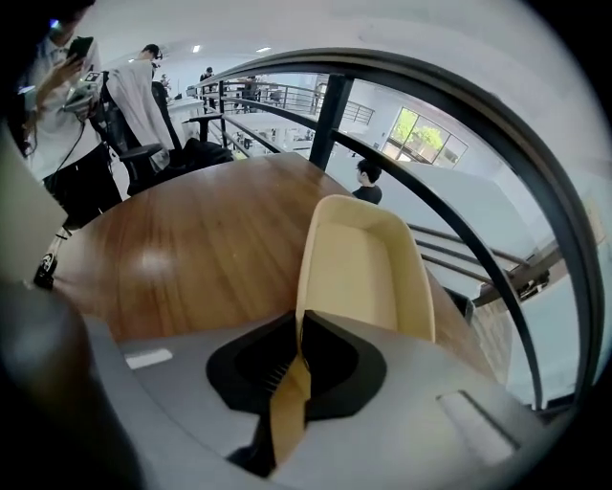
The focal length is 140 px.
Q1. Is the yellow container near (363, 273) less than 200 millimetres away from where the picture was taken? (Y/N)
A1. Y

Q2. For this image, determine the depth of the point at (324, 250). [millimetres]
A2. Its depth is about 155 millimetres.

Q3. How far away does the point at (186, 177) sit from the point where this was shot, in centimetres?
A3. 20.6 centimetres from the camera.

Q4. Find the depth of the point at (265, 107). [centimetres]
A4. It's 52.8 centimetres away.

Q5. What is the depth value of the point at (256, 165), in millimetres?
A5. About 260 millimetres from the camera.

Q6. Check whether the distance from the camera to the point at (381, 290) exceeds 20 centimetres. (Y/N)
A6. N

